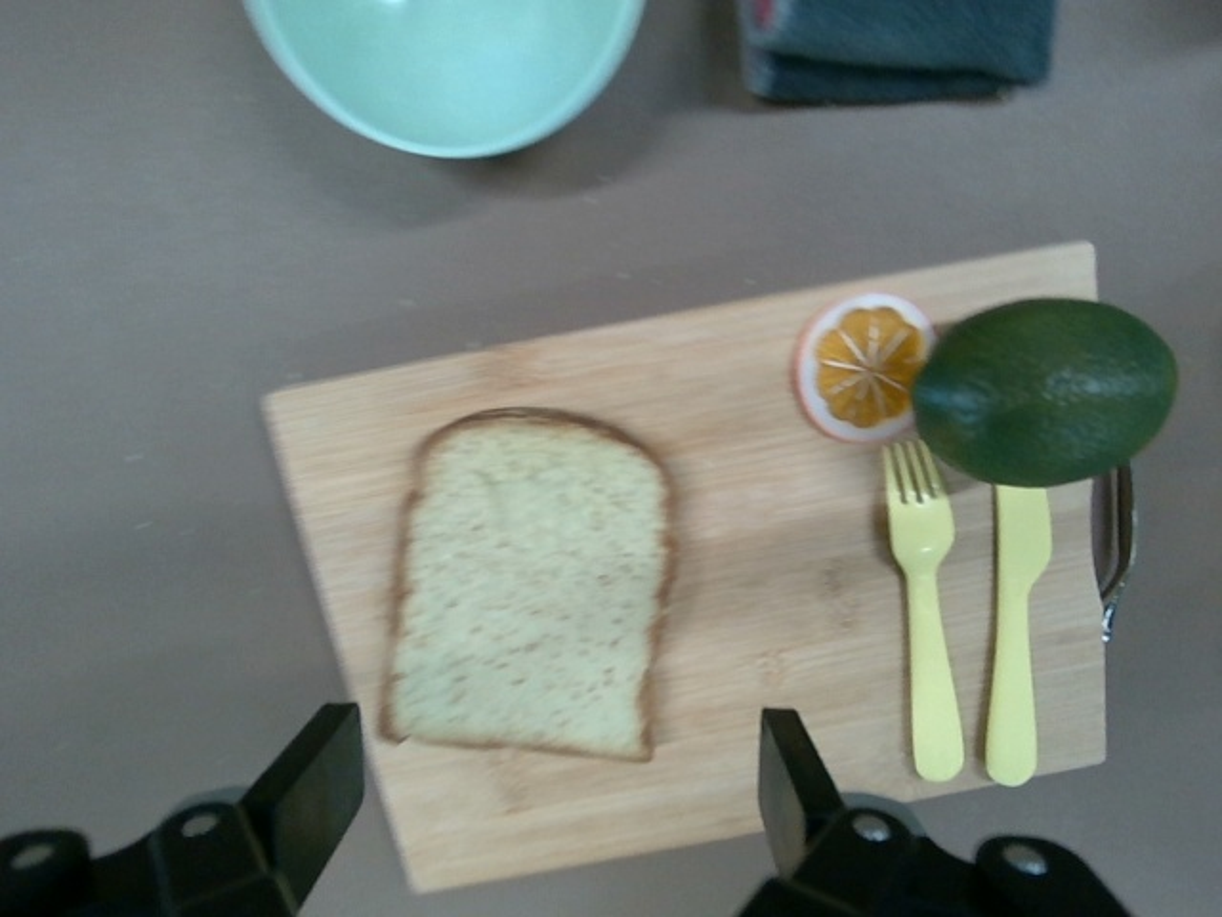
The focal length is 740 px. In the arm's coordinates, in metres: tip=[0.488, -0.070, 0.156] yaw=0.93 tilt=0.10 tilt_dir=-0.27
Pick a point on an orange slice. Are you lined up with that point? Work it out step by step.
Orange slice: at (865, 365)
Going straight down, the gripper lands at: (573, 548)
Error right in the picture ~ 0.116 m
Error up in the picture ~ 0.069 m
Picture right, in the arm's axes = (cos(yaw), sin(yaw)) = (cos(0.93), sin(0.93)) = (0.598, 0.802)
Picture up, in the arm's axes = (-sin(yaw), cos(yaw)) = (-0.802, 0.598)
Move = error right * picture right + error up * picture up = 0.116 * (0.598, 0.802) + 0.069 * (-0.802, 0.598) = (0.014, 0.134) m
Goal = tip + move = (0.488, -0.070) + (0.014, 0.134) = (0.502, 0.064) m
Length of the move = sqrt(0.014**2 + 0.134**2) = 0.135 m
Lined up (within 0.02 m)? 0.135 >= 0.02, so no
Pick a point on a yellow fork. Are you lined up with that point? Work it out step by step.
Yellow fork: at (925, 602)
Going straight down, the gripper lands at: (573, 548)
Error right in the picture ~ 0.148 m
Error up in the picture ~ -0.032 m
Picture right, in the arm's axes = (cos(yaw), sin(yaw)) = (cos(0.93), sin(0.93)) = (0.598, 0.802)
Picture up, in the arm's axes = (-sin(yaw), cos(yaw)) = (-0.802, 0.598)
Move = error right * picture right + error up * picture up = 0.148 * (0.598, 0.802) + (-0.032) * (-0.802, 0.598) = (0.114, 0.100) m
Goal = tip + move = (0.488, -0.070) + (0.114, 0.100) = (0.602, 0.030) m
Length of the move = sqrt(0.114**2 + 0.100**2) = 0.152 m
Lined up (within 0.02 m)? 0.152 >= 0.02, so no
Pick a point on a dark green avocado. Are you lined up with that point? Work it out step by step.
Dark green avocado: at (1045, 390)
Going straight down, the gripper lands at: (573, 548)
Error right in the picture ~ 0.154 m
Error up in the picture ~ 0.065 m
Picture right, in the arm's axes = (cos(yaw), sin(yaw)) = (cos(0.93), sin(0.93)) = (0.598, 0.802)
Picture up, in the arm's axes = (-sin(yaw), cos(yaw)) = (-0.802, 0.598)
Move = error right * picture right + error up * picture up = 0.154 * (0.598, 0.802) + 0.065 * (-0.802, 0.598) = (0.040, 0.162) m
Goal = tip + move = (0.488, -0.070) + (0.040, 0.162) = (0.528, 0.092) m
Length of the move = sqrt(0.040**2 + 0.162**2) = 0.167 m
Lined up (within 0.02 m)? 0.167 >= 0.02, so no
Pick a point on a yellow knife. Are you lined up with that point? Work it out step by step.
Yellow knife: at (1016, 631)
Going straight down, the gripper lands at: (573, 548)
Error right in the picture ~ 0.190 m
Error up in the picture ~ -0.047 m
Picture right, in the arm's axes = (cos(yaw), sin(yaw)) = (cos(0.93), sin(0.93)) = (0.598, 0.802)
Picture up, in the arm's axes = (-sin(yaw), cos(yaw)) = (-0.802, 0.598)
Move = error right * picture right + error up * picture up = 0.190 * (0.598, 0.802) + (-0.047) * (-0.802, 0.598) = (0.151, 0.124) m
Goal = tip + move = (0.488, -0.070) + (0.151, 0.124) = (0.639, 0.054) m
Length of the move = sqrt(0.151**2 + 0.124**2) = 0.195 m
Lined up (within 0.02 m)? 0.195 >= 0.02, so no
